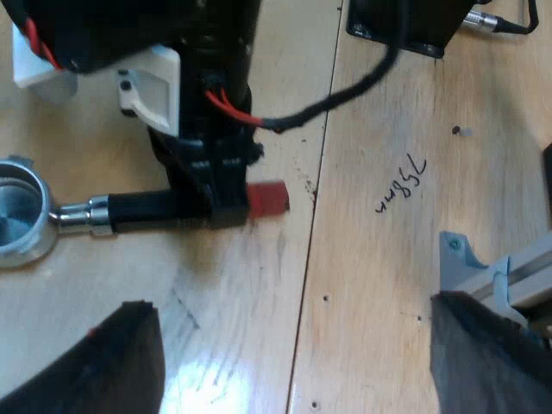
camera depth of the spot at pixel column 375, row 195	16.1 inches
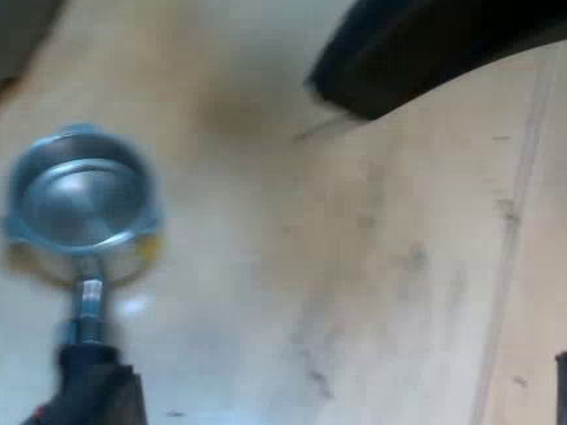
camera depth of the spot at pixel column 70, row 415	3.9 inches
